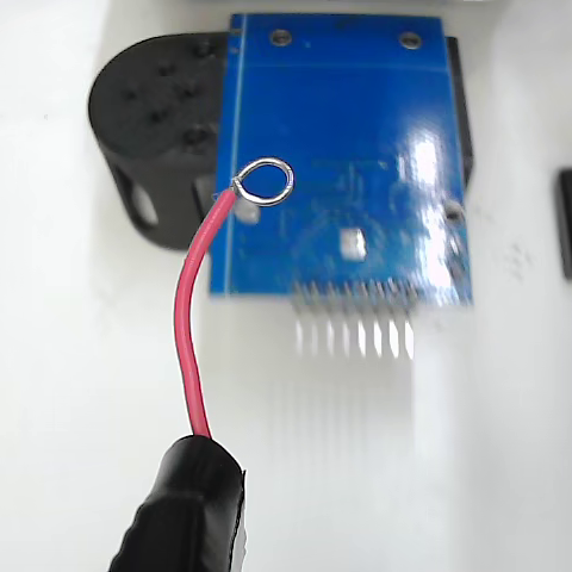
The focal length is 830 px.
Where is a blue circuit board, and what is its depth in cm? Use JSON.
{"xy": [329, 94], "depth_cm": 29.8}
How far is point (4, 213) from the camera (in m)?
0.38
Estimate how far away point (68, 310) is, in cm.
35.8
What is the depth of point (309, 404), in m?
0.33
